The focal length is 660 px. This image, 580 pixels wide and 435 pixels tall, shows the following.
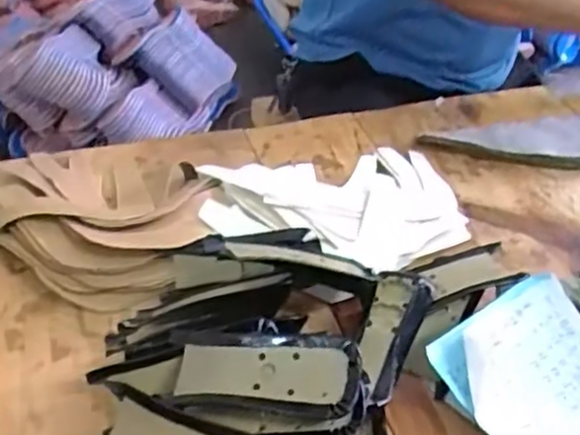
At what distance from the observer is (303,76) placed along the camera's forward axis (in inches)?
40.84

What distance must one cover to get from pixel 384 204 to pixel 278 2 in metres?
1.765

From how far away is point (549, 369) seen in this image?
453mm

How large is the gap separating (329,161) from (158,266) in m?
0.234

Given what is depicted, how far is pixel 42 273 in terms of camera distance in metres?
0.476

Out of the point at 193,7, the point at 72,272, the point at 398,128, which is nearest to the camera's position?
the point at 72,272

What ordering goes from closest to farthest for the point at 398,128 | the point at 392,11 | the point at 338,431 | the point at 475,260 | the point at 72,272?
1. the point at 338,431
2. the point at 72,272
3. the point at 475,260
4. the point at 398,128
5. the point at 392,11

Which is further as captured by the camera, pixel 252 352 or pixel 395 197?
pixel 395 197

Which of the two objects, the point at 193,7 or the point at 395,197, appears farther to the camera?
the point at 193,7

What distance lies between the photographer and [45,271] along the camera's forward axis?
47.4 cm

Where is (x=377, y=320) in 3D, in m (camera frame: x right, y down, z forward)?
(0.061, 0.071, 0.458)

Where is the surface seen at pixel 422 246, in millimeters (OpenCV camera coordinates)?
(106, 23, 530)

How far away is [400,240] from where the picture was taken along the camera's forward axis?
20.19 inches

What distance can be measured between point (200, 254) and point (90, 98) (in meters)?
1.200

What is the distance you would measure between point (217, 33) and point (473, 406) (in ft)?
7.640

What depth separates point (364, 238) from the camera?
508mm

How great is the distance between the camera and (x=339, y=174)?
638mm

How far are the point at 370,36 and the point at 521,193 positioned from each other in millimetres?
393

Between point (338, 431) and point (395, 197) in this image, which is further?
point (395, 197)

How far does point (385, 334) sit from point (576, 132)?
0.371 metres

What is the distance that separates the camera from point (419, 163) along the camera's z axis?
0.631m

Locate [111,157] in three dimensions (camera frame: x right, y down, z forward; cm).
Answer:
(-16.5, -5.6, 62.0)

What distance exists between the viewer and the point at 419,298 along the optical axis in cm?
46.5
